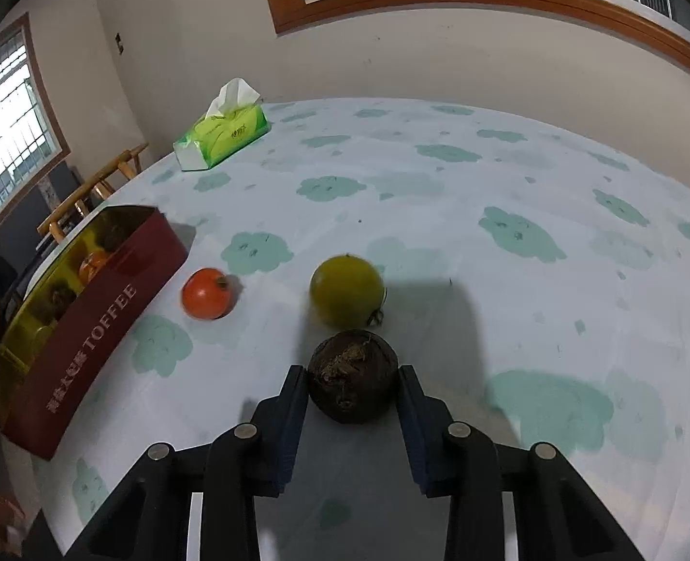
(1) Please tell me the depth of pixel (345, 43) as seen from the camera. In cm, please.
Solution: Its depth is about 62.5 centimeters.
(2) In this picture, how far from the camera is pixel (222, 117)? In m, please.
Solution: It's about 0.384 meters away.
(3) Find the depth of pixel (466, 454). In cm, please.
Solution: That's 6.2 centimeters.
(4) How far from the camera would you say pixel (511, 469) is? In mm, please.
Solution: It's about 59 millimeters away.
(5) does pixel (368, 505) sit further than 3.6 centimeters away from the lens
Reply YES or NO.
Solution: YES
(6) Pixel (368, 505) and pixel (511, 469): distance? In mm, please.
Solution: roughly 60 millimeters
